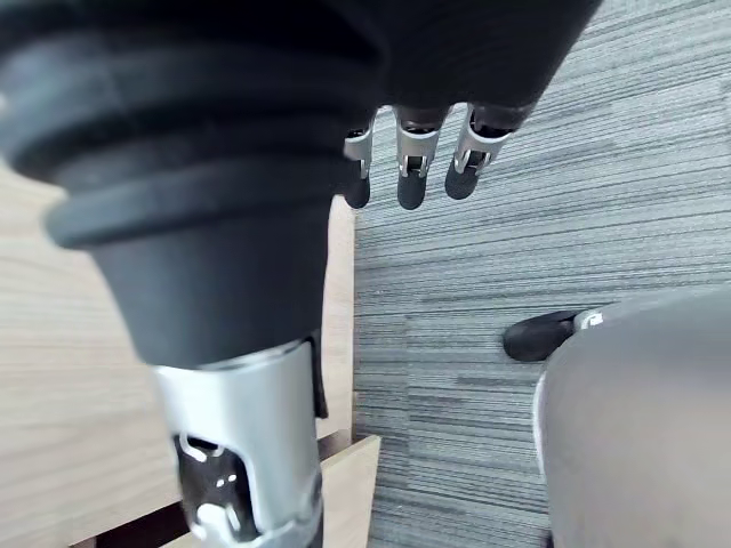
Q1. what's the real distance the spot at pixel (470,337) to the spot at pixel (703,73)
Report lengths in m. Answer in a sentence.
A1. Measured in 3D, the distance from the spot at pixel (470,337) to the spot at pixel (703,73) is 0.515 m.

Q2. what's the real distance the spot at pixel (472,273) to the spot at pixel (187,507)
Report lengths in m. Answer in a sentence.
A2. Measured in 3D, the distance from the spot at pixel (472,273) to the spot at pixel (187,507) is 0.590 m.

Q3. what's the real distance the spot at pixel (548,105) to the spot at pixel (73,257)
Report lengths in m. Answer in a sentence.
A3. Measured in 3D, the distance from the spot at pixel (548,105) to the spot at pixel (73,257) is 0.687 m.

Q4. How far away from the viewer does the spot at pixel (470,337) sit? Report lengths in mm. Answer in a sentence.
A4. The spot at pixel (470,337) has a depth from the camera of 591 mm.

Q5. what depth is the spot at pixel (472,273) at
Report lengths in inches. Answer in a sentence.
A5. In camera coordinates, the spot at pixel (472,273) has a depth of 23.7 in.

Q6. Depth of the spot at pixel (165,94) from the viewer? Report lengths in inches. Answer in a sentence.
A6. The distance from the camera to the spot at pixel (165,94) is 1.6 in.

